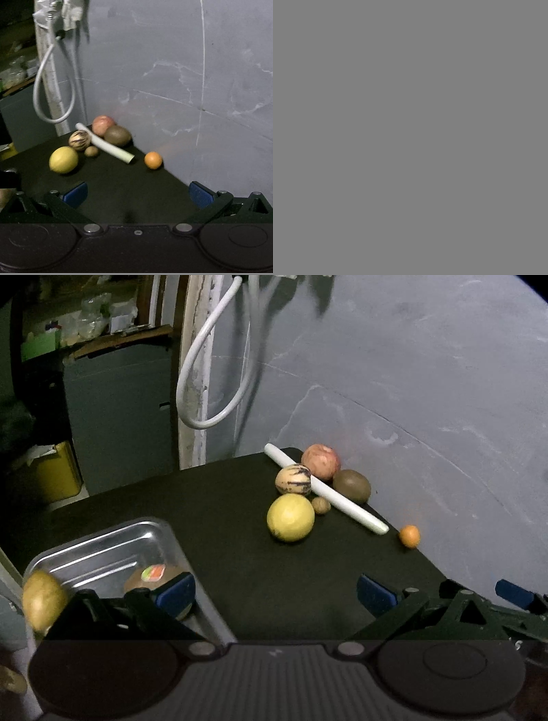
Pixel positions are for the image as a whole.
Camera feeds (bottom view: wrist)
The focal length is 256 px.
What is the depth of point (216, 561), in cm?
27.4
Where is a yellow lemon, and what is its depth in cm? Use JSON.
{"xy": [291, 517], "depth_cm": 28.6}
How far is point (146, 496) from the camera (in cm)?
32.5
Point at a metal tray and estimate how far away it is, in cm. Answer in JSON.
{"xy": [102, 546], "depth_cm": 24.7}
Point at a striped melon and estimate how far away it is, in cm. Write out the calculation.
Pixel: (294, 479)
Edge pixels: (275, 479), (310, 479)
Size in the image = 310 - 275 = 35 px
Physical size ≈ 5.0 cm
Depth = focal length × physical size / size in the image = 256 × 5.0 / 35 = 36.6 cm
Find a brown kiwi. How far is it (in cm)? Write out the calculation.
Pixel: (352, 485)
Edge pixels: (335, 473), (370, 496)
Size in the image = √((370 - 335)² + (496 - 473)²) = 42 px
Physical size ≈ 6.6 cm
Depth = focal length × physical size / size in the image = 256 × 6.6 / 42 = 40.2 cm
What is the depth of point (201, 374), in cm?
53.0
